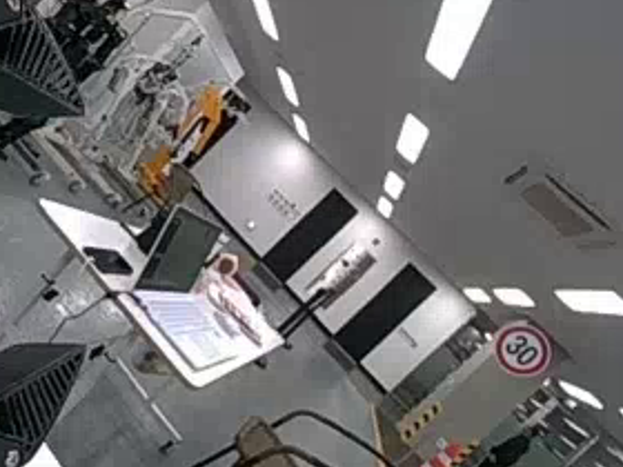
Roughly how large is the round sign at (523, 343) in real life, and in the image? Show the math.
Physical size ≈ 46.6 cm
Opposite edges: (523, 323), (523, 376)
Apparent size = 376 - 323 = 53 px
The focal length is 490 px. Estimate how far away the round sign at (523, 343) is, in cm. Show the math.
Distance = focal length · physical size / apparent size = 490 · 46.6 / 53 = 430.8 cm
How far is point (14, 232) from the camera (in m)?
2.640
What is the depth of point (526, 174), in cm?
371.0
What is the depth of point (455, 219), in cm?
622.3
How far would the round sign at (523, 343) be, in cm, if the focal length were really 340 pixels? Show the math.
Distance = focal length · physical size / apparent size = 340 · 46.6 / 53 = 298.9 cm
